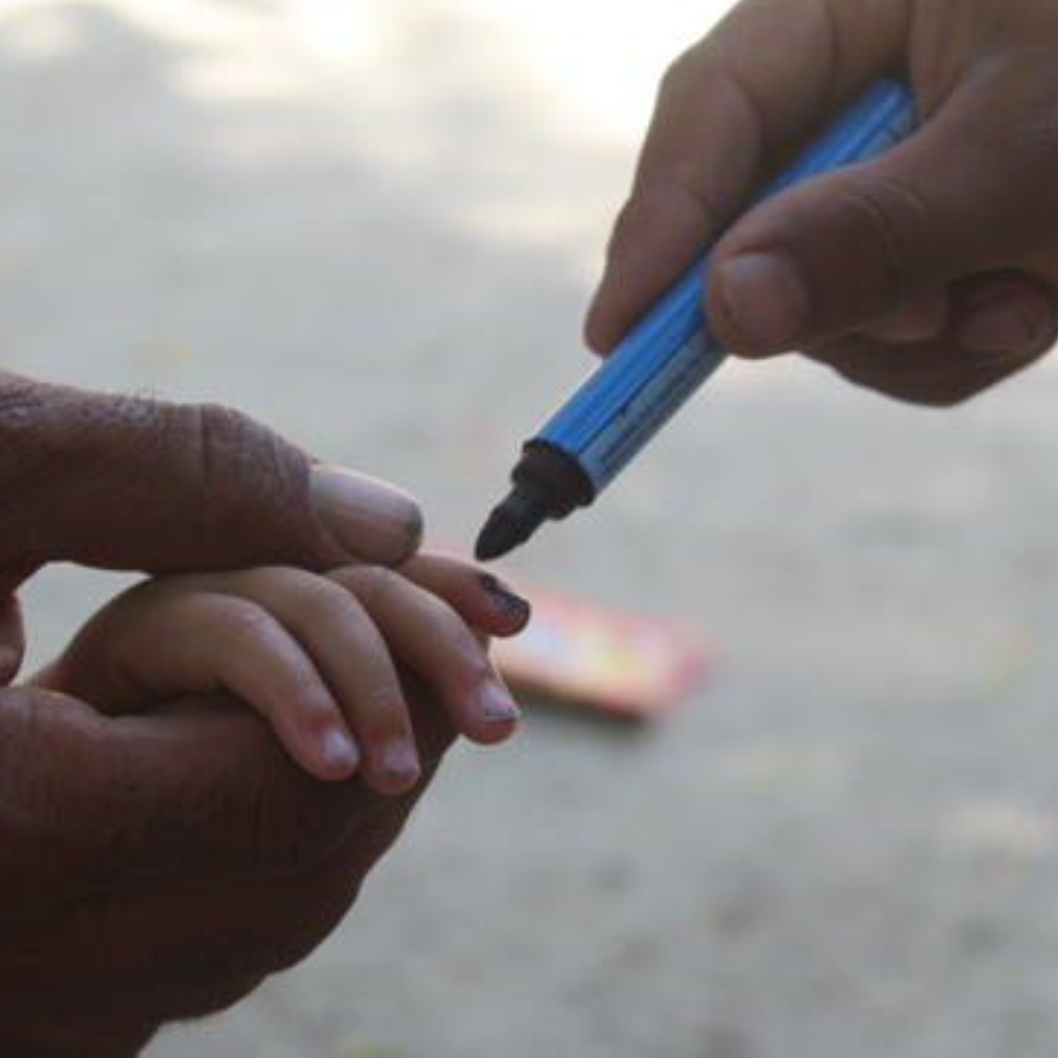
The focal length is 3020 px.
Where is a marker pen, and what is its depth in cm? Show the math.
Position in the image: (659, 358)
Endpoints: (483, 556), (898, 89)
Size in pixels = √((898 − 483)² + (556 − 89)²) = 625 px
Physical size ≈ 10.3 cm
Depth = focal length × physical size ÷ size in pixels = 3020 × 10.3 ÷ 625 = 49.8 cm
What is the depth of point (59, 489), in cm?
46.2
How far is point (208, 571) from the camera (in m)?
0.486
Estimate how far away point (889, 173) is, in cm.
51.6
